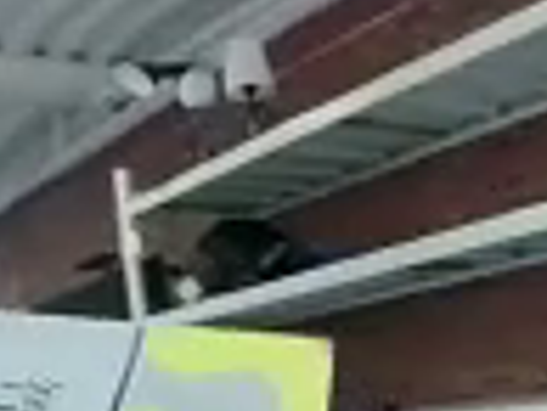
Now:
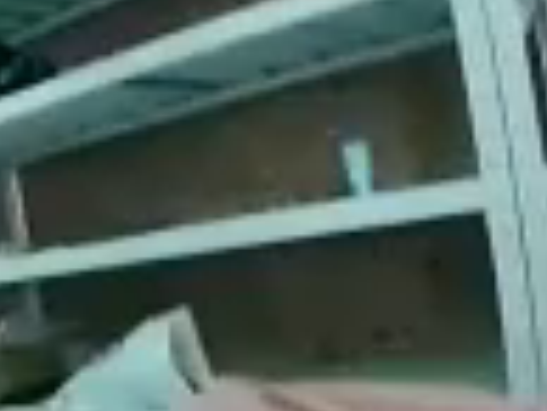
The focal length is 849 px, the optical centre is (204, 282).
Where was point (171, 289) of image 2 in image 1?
out of view
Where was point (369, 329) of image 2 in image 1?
out of view
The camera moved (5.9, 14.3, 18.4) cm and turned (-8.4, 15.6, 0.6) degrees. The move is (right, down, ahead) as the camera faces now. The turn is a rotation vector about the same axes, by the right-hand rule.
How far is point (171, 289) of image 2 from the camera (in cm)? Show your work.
Same point in image 1: out of view, so can't triangulate
Estimated depth ≈ 278.2 cm
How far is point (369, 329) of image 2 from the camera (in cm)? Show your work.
Same point in image 1: out of view, so can't triangulate
Estimated depth ≈ 237.5 cm
